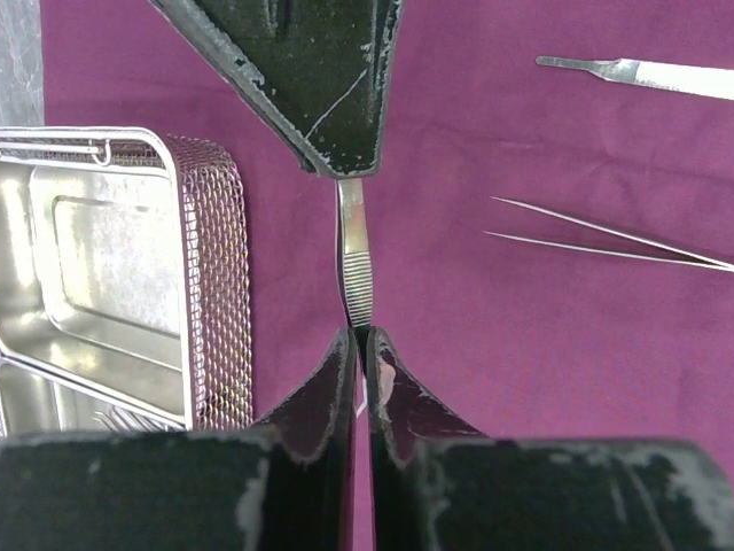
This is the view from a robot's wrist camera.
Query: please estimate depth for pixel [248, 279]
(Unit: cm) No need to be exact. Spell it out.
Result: Thirty-two centimetres
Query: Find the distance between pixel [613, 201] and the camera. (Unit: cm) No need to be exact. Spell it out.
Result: Twenty-two centimetres
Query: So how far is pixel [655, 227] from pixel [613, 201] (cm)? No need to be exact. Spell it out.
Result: Two centimetres
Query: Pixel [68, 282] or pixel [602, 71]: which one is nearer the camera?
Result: Pixel [602, 71]
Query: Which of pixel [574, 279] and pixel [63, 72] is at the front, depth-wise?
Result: Pixel [574, 279]
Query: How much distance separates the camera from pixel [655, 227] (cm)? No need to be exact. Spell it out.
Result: Twenty-one centimetres
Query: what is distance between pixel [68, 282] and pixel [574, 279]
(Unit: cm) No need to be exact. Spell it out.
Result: Thirty-nine centimetres
